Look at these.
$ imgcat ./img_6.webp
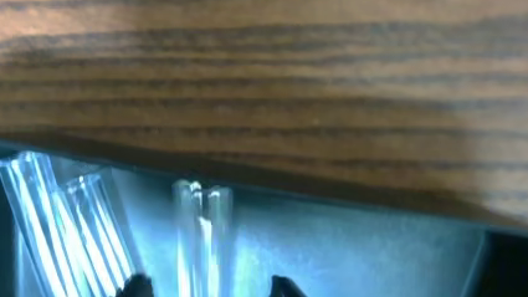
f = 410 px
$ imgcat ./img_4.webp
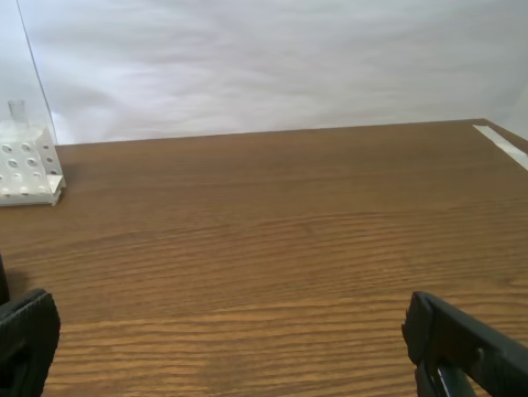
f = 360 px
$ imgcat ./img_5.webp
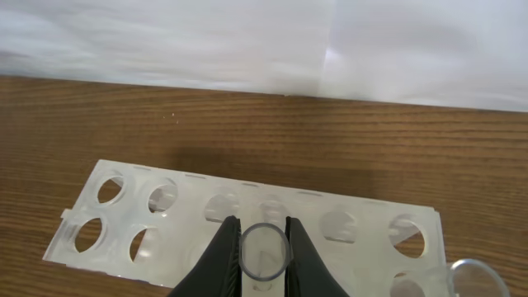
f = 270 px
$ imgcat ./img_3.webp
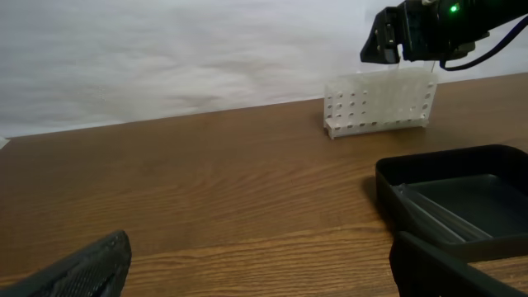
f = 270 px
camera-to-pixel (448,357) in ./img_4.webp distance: 8 centimeters.
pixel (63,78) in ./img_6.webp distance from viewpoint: 13 centimeters.
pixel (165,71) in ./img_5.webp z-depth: 29 centimeters.
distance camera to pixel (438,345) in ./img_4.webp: 8 centimeters.
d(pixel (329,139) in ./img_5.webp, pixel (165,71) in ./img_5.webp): 19 centimeters.
